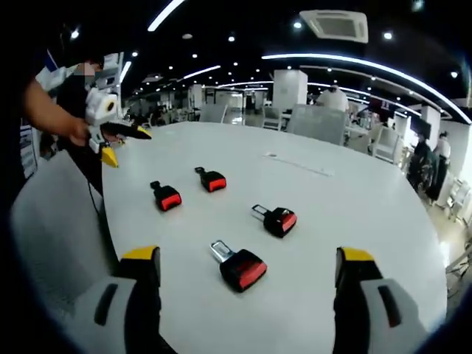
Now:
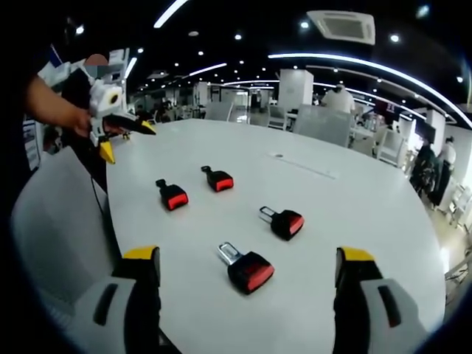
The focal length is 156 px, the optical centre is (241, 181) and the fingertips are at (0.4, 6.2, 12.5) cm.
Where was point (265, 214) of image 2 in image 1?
[258, 212]
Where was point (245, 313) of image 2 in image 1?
[238, 311]
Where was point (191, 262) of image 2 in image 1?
[184, 261]
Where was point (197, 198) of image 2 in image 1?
[190, 199]
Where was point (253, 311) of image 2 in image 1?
[246, 309]
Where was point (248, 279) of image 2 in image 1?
[240, 276]
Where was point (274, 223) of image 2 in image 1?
[267, 221]
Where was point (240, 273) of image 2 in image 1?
[233, 270]
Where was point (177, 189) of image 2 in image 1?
[170, 190]
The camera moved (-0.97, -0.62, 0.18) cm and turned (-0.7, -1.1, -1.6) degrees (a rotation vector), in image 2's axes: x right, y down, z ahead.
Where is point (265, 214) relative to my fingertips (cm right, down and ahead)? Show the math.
In image 1: (258, 212)
Lens distortion: small
Without the rotation = (258, 212) rotated by (0.7, 1.1, 1.6) degrees = (260, 211)
Disparity in x = 260 - 265 = -5 px, too small to triangulate
Depth ≈ 29.8 cm
Right of the camera ≈ 4.8 cm
Down from the camera ≈ 6.5 cm
From the fingertips = (right, down, depth) - fingertips = (4.8, 6.5, 29.8) - (0.4, 6.2, 12.5) = (4.4, 0.3, 17.3) cm
Between the fingers? no
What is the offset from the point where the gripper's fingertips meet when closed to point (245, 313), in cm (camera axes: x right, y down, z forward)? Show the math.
In image 1: (238, 311)
Lens distortion: too large to triangulate
Depth ≈ 13.8 cm
Right of the camera ≈ 0.5 cm
Down from the camera ≈ 15.9 cm
From the fingertips = (right, down, depth) - fingertips = (0.5, 15.9, 13.8) - (0.4, 6.2, 12.5) = (0.1, 9.7, 1.3) cm
Between the fingers? no
